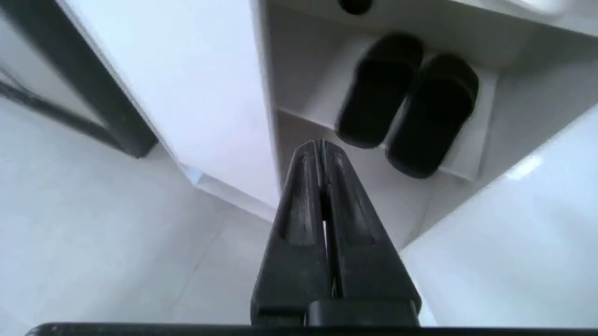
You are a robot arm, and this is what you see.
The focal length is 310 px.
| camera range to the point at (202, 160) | 0.65 meters |
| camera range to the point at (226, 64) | 0.36 meters |
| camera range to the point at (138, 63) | 0.44 meters |
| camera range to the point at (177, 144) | 0.65 meters |
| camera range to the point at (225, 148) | 0.55 meters |
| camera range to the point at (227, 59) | 0.35 meters |
